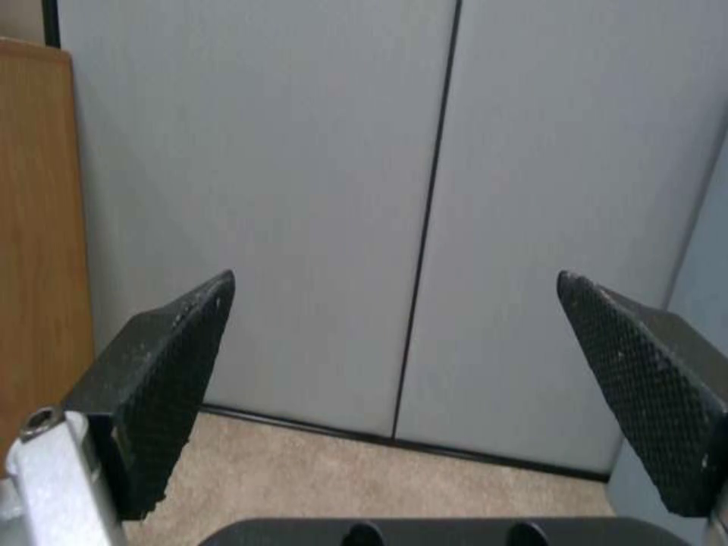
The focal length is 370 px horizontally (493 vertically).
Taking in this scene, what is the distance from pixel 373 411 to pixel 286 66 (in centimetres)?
47.6

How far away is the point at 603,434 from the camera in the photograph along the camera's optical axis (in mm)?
701

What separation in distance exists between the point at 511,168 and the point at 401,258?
0.203m

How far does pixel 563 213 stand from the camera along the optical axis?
1.934ft

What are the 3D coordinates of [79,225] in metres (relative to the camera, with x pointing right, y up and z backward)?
(-0.468, 0.057, -0.594)

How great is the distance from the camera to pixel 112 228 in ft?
2.027

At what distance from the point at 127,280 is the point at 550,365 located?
766 mm

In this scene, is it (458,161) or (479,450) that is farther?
(479,450)

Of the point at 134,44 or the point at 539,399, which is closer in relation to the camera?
the point at 134,44

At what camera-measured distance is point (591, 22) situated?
0.515 metres

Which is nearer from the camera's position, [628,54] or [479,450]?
[628,54]

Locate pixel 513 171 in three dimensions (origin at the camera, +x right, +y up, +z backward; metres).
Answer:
(0.232, 0.118, -0.575)

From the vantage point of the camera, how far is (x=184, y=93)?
1.828 feet

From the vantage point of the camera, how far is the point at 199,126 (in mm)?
570

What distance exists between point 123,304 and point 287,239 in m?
0.319

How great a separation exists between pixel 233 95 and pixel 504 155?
1.384 feet

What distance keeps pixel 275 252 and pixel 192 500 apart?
311mm

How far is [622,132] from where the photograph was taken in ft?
1.814

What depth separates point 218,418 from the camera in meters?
0.685

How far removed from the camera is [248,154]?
579 mm

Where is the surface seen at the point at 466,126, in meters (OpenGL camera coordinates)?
(0.154, 0.167, -0.559)
